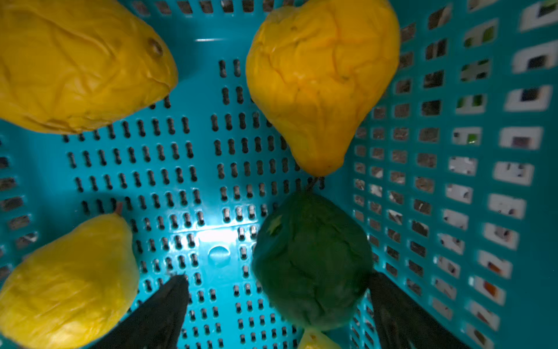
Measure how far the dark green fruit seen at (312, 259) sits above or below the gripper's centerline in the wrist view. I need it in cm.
up by 1.2 centimeters
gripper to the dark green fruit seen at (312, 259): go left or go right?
right
